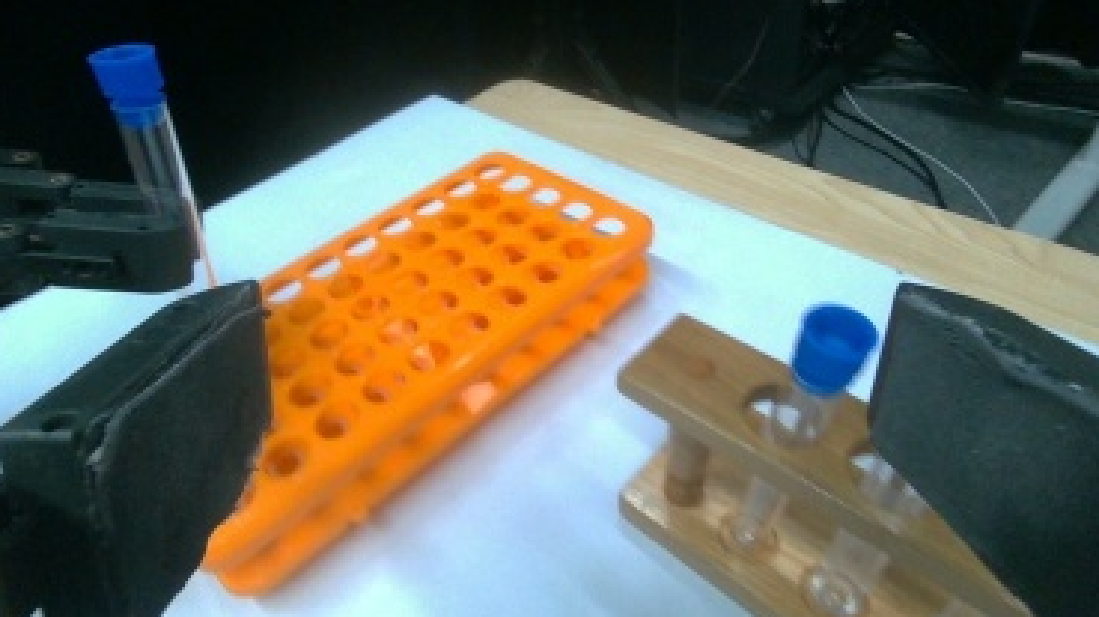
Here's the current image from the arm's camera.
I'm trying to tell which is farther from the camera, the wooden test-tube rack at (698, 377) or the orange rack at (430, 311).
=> Probably the orange rack.
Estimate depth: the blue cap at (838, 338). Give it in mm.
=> Roughly 152 millimetres from the viewpoint.
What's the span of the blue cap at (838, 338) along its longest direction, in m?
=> I'd put the blue cap at (838, 338) at 0.021 metres.
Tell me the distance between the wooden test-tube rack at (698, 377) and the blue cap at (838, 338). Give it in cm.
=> About 4.9 centimetres.
